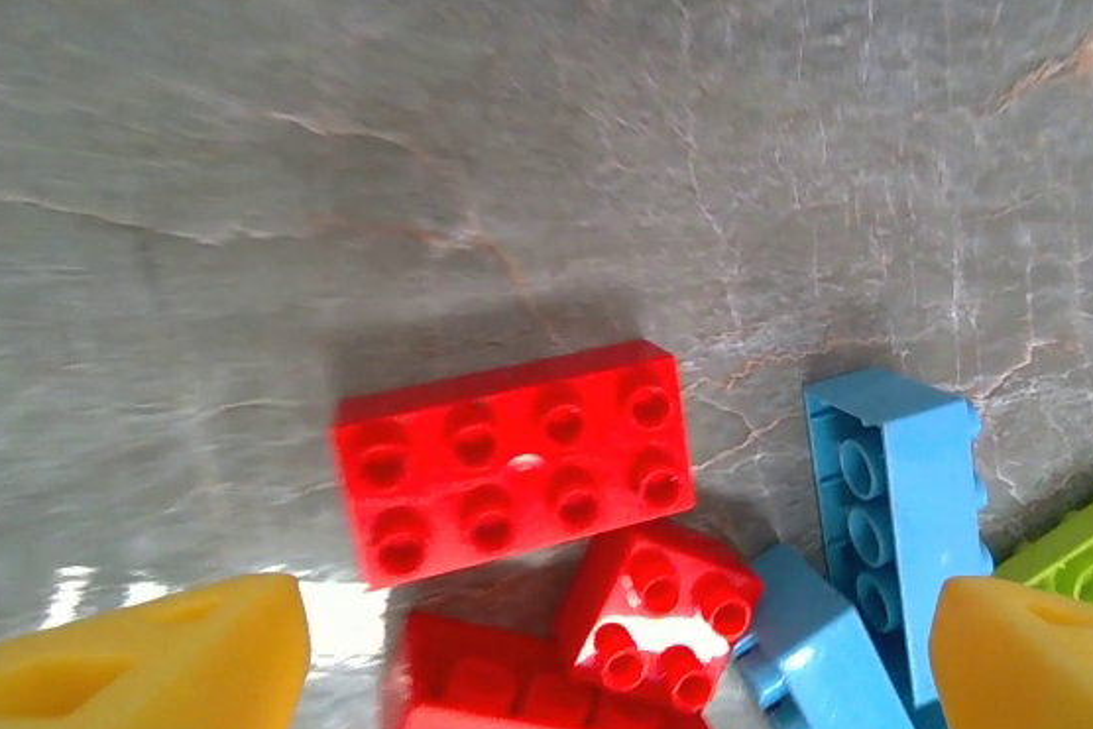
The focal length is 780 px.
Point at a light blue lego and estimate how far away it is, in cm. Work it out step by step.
Position in the image: (806, 659)
Opposite edges: (769, 715), (879, 660)
Span in the image = √((879 − 769)² + (715 − 660)²) = 123 px
Physical span ≈ 2.6 cm
Depth = focal length × physical span ÷ span in the image = 780 × 2.6 ÷ 123 = 16.5 cm
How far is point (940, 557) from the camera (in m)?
0.155
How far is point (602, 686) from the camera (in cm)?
15.3
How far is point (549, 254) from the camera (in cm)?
15.6
